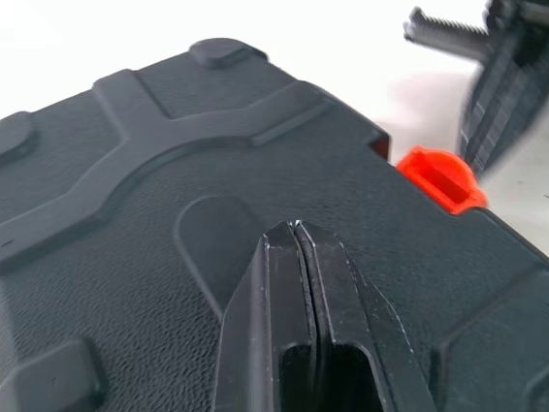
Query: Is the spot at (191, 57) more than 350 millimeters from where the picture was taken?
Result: no
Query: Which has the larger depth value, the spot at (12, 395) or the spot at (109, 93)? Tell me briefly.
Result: The farther one is the spot at (109, 93).
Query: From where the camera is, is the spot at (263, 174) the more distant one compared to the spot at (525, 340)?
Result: yes
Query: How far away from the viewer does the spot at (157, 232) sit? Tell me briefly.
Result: Estimated at 111 millimeters.
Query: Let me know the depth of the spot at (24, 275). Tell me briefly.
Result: The camera is 106 millimeters from the spot at (24, 275).
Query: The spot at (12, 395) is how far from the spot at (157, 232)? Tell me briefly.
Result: Straight line: 52 millimeters.
